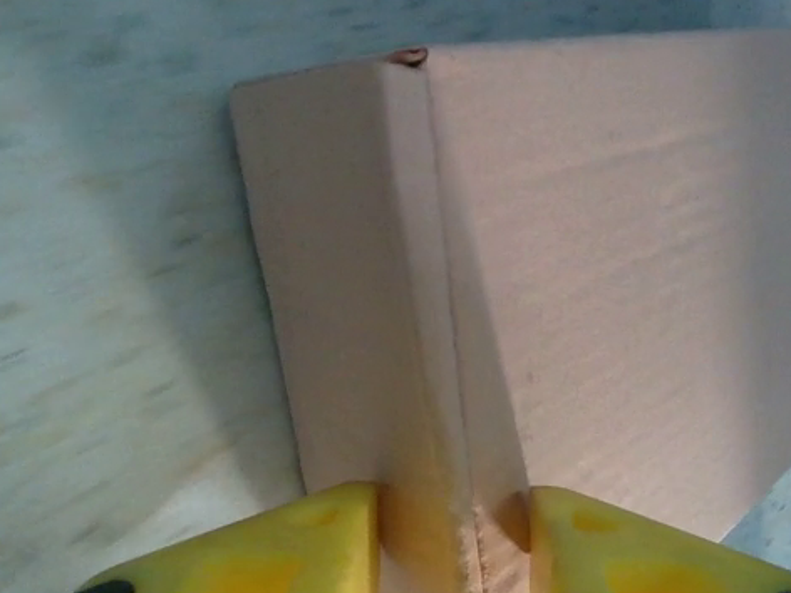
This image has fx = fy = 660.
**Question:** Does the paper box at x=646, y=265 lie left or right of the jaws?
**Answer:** In the photo, the paper box at x=646, y=265 is found to the right of the gripper.

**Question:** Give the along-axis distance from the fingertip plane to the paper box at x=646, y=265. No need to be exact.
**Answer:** To be level with the paper box at x=646, y=265, the gripper must still advance 3 cm.

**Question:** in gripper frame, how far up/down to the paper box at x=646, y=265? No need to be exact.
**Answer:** For the arm to point straight at the paper box at x=646, y=265, its up/down shift in the end effector's frame is 3 cm up.

